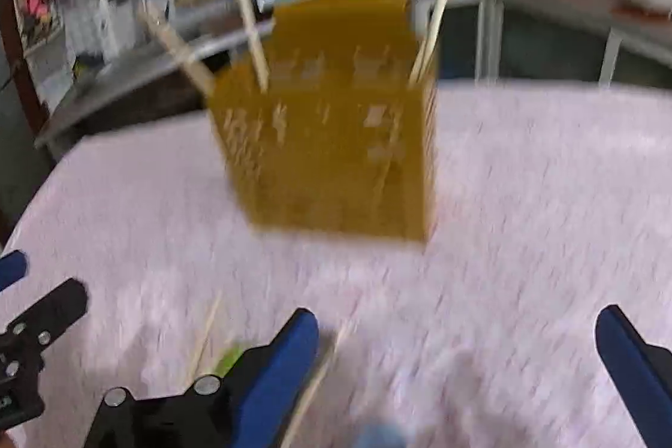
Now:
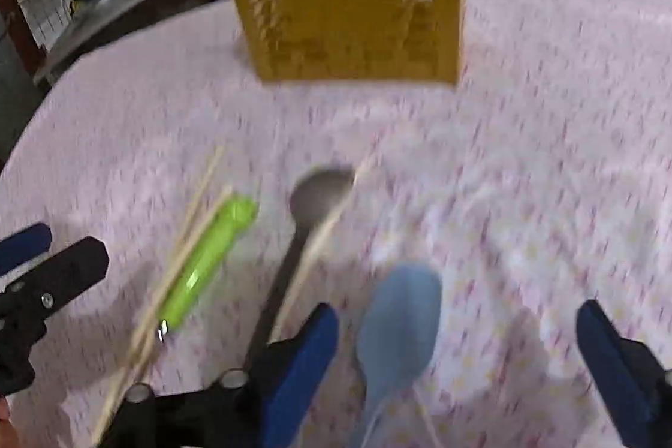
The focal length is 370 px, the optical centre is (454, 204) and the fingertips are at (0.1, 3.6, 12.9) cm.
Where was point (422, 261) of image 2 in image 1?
[392, 416]
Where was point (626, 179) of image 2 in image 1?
[572, 338]
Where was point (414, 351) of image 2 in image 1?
out of view
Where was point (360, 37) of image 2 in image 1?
[339, 201]
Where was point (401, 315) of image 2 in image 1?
out of view
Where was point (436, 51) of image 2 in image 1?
[406, 218]
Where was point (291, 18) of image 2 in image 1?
[277, 177]
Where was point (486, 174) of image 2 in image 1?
[447, 339]
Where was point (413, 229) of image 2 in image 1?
[385, 389]
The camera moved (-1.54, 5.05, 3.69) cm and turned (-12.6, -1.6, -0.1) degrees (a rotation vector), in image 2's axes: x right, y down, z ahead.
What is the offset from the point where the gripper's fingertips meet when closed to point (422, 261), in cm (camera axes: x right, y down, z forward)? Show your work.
Match in image 1: (392, 416)
Lens distortion: too large to triangulate
Depth ~ 16.7 cm
Right of the camera = (x - centre x) * depth / focal length = (422 - 454) * 16.7 / 370 = -1.4 cm
Down from the camera = (y - centre y) * depth / focal length = (261 - 204) * 16.7 / 370 = 2.6 cm
From the fingertips = (right, down, depth) - fingertips = (-1.4, 2.6, 16.7) - (0.1, 3.6, 12.9) = (-1.5, -1.0, 3.8) cm
Would closing now pinch that exact spot? no
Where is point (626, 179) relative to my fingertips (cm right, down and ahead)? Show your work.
Match in image 1: (572, 338)
Lens distortion: too large to triangulate
Depth ~ 19.6 cm
Right of the camera ~ 9.9 cm
Down from the camera ~ -1.4 cm
From the fingertips = (right, down, depth) - fingertips = (9.9, -1.4, 19.6) - (0.1, 3.6, 12.9) = (9.8, -5.0, 6.7) cm
Would closing now pinch that exact spot? no
